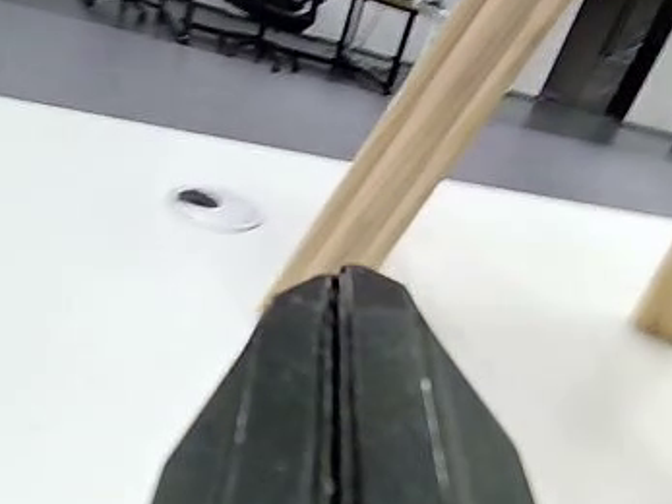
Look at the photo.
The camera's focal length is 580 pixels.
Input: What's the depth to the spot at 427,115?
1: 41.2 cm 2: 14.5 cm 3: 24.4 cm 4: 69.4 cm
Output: 3
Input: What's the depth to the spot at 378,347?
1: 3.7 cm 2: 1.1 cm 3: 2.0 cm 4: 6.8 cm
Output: 4
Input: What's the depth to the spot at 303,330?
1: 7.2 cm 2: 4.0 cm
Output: 1
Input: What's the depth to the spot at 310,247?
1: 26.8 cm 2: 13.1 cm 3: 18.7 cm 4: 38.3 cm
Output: 1
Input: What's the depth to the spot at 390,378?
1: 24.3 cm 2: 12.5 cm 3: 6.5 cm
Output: 3
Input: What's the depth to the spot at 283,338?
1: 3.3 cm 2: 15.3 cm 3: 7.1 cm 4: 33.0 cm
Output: 3
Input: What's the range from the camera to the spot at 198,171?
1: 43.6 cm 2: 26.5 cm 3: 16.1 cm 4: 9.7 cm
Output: 1
